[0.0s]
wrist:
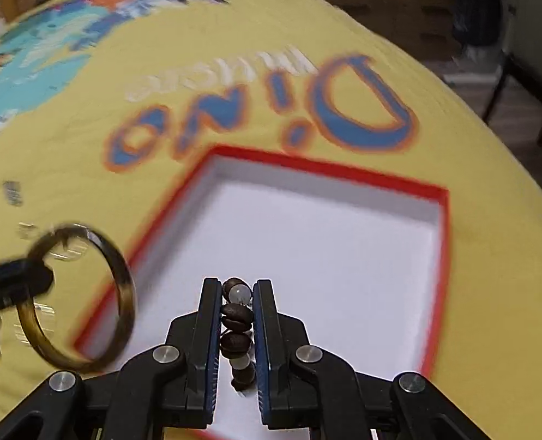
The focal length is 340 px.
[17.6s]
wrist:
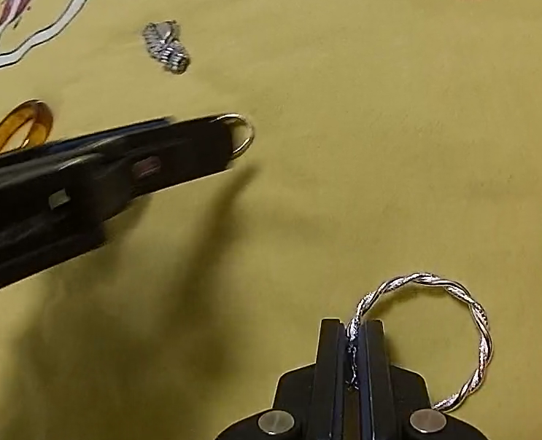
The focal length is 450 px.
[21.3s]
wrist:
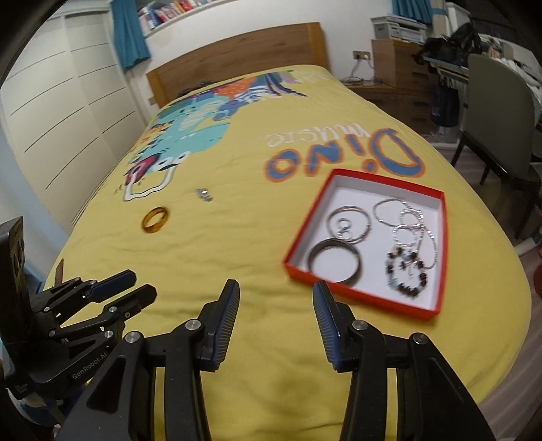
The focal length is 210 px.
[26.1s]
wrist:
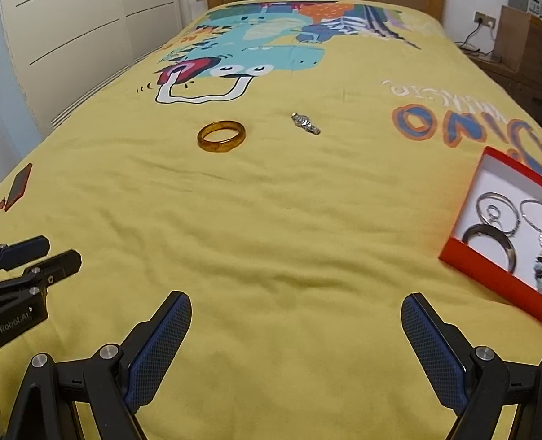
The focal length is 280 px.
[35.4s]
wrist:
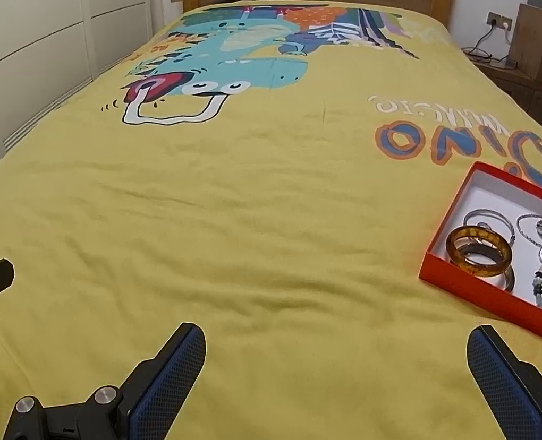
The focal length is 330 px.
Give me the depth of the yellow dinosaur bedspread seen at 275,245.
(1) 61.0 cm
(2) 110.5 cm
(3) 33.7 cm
3
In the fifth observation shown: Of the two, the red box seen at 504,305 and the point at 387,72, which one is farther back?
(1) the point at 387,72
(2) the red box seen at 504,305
1
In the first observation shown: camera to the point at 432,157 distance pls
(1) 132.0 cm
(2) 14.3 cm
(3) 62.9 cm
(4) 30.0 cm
4
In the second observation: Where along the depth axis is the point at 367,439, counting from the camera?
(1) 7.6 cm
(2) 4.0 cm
1
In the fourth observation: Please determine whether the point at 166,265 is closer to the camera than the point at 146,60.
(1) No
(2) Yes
2
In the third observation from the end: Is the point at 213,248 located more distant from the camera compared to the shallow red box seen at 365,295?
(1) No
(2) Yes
2
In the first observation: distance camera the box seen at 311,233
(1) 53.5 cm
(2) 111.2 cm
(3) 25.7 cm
3
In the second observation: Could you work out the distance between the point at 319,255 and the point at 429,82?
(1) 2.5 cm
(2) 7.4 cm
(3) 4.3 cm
2
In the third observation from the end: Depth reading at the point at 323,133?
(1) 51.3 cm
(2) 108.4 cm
1
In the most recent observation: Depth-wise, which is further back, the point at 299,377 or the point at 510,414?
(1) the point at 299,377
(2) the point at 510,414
1
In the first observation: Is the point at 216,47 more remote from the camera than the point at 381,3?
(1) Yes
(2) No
2
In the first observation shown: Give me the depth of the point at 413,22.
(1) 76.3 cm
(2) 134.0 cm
2
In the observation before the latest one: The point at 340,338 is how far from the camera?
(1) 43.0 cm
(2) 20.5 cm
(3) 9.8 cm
2
